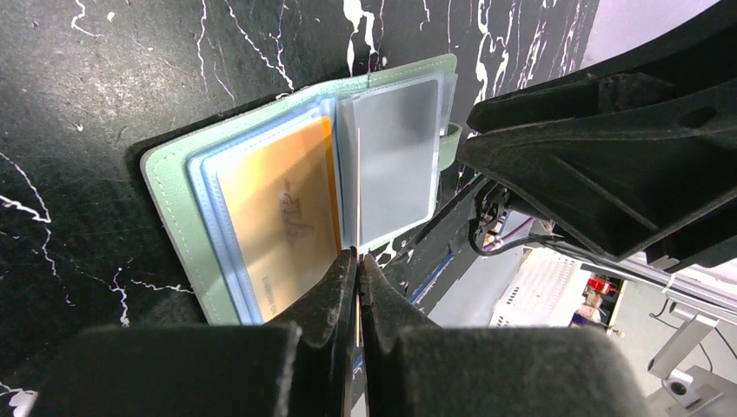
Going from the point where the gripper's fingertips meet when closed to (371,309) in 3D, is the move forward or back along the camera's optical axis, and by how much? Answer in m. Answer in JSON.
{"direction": "back", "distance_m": 0.062}

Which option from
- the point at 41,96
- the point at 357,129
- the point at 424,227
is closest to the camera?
the point at 41,96

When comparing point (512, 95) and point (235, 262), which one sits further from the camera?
point (512, 95)

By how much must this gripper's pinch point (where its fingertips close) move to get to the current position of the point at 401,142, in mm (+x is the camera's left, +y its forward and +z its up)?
(-23, 41, 53)

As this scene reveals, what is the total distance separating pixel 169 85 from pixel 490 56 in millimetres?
253

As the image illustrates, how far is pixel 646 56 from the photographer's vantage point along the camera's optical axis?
0.143 meters

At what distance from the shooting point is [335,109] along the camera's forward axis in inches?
6.28

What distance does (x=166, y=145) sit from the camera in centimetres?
11.3

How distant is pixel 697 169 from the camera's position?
0.130 meters

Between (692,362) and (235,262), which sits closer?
(235,262)

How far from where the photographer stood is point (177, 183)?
118 millimetres

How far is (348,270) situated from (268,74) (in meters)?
0.078

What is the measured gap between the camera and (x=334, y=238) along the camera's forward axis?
187mm

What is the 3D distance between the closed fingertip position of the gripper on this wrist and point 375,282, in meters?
0.043

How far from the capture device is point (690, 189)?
13.2cm

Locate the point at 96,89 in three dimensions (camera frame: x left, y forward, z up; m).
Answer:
(0.070, 0.098, 0.032)

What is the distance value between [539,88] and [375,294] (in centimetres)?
12.6

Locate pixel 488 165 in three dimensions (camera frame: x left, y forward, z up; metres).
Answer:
(-0.056, 0.165, 0.021)

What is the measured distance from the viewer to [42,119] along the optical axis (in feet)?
0.298

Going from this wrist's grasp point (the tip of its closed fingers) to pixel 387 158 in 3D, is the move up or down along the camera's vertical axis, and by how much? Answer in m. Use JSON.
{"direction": "up", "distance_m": 0.045}

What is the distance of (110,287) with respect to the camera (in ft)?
0.392

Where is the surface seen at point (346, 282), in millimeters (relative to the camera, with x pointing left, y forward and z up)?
(4, 107, -20)

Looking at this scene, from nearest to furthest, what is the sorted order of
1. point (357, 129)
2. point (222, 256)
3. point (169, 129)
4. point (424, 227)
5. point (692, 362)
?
1. point (169, 129)
2. point (222, 256)
3. point (357, 129)
4. point (424, 227)
5. point (692, 362)

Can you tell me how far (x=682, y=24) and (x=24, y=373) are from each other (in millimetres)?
253

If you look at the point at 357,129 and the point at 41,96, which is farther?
the point at 357,129

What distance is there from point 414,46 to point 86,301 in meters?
0.187

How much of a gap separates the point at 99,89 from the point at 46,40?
0.048ft
